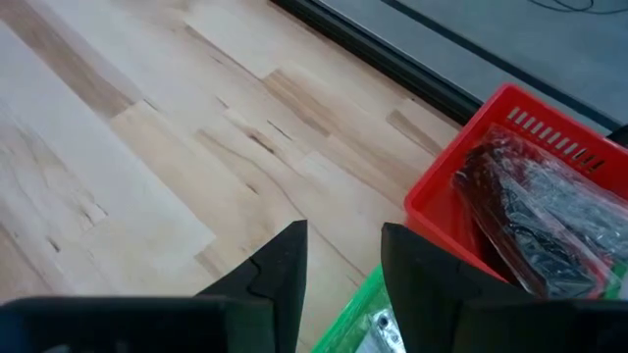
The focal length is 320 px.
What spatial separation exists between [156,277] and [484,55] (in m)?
1.905

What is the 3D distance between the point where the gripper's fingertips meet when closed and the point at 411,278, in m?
0.034

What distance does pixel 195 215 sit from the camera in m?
0.241

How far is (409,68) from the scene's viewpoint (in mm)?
313

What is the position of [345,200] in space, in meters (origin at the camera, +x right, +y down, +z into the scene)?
(0.026, 0.018, 0.257)

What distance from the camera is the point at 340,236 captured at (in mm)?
242

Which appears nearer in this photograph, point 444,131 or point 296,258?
point 296,258

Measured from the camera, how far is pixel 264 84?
30.9 centimetres

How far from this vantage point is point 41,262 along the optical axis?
217mm

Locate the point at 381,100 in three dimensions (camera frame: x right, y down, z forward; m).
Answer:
(0.066, -0.075, 0.311)

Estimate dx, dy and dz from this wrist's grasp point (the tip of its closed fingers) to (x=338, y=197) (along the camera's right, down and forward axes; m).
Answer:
(0.009, -0.002, 0.148)

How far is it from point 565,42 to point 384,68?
2.064 meters

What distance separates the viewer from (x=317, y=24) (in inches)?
13.69

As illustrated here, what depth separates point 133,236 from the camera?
230 millimetres

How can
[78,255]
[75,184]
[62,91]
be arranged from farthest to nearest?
[62,91]
[75,184]
[78,255]

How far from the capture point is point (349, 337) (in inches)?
7.94

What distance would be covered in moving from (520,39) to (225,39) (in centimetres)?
198.0

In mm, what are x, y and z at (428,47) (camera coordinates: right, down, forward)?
(602, -685, 1672)

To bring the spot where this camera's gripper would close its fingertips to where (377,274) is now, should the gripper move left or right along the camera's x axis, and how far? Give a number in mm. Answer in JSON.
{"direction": "right", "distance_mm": 24}

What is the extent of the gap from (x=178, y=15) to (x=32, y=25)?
0.467 ft

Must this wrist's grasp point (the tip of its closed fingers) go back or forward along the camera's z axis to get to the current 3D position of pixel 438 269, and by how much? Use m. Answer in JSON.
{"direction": "back", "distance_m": 0.039}

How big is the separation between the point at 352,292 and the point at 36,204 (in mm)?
242

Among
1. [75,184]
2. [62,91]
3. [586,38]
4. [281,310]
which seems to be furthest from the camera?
[586,38]

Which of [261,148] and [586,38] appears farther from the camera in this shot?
[586,38]

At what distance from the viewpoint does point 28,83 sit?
0.289 metres

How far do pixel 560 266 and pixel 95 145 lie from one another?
1.117 ft
